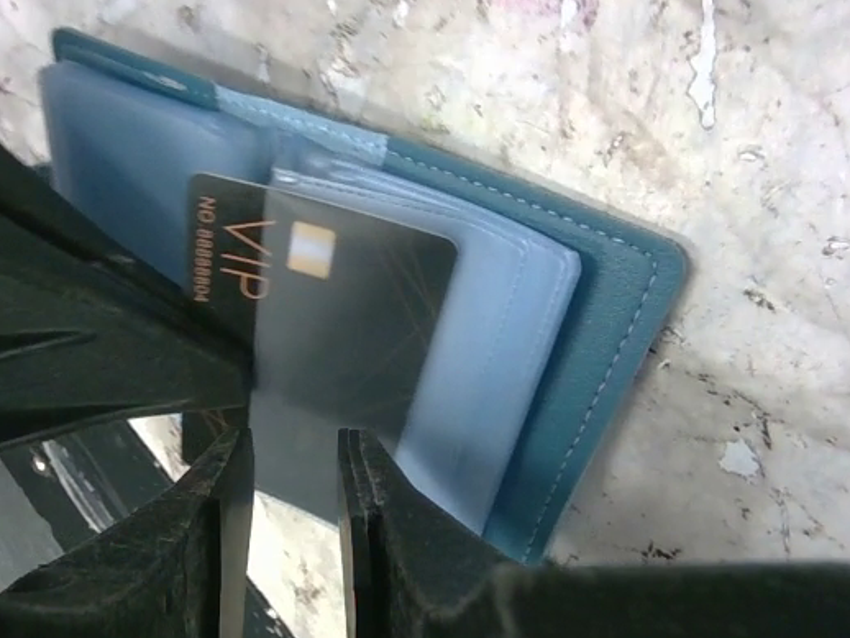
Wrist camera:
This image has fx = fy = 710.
Need the left-right offset of the card holder @ [240, 127] wrt the fingertips.
1.1 cm to the left
Is the closest approach of the TCP's axis to the black credit card within 1 cm?
No
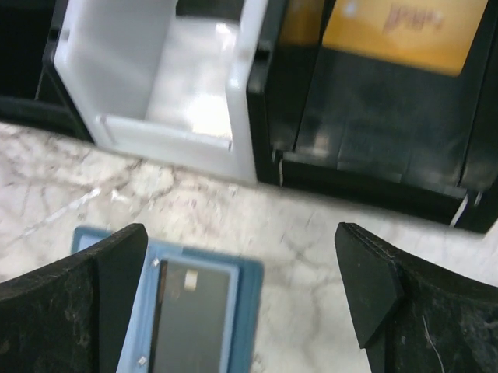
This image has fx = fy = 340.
Need the left-right offset of the gold credit card @ [411, 33] wrt the fingertips.
10.7 cm to the right
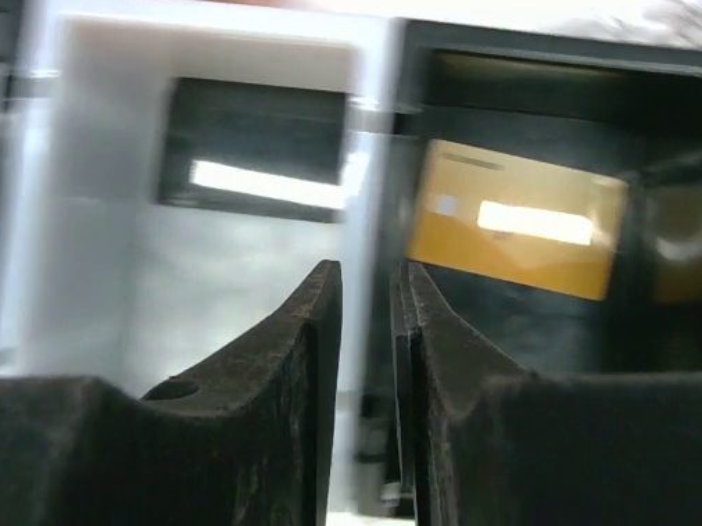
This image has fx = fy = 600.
Need the left-right offset of the gold credit card @ [519, 215] wrt the fingertips.
6.3 cm to the right
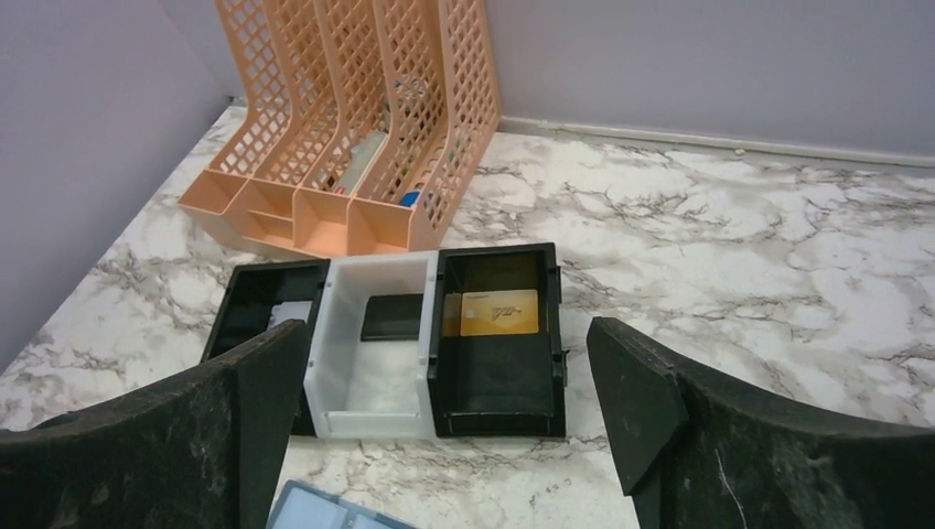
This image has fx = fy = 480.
Need the left-right offset of the gold credit card @ [501, 311] wrt the fingertips.
4.3 cm to the right
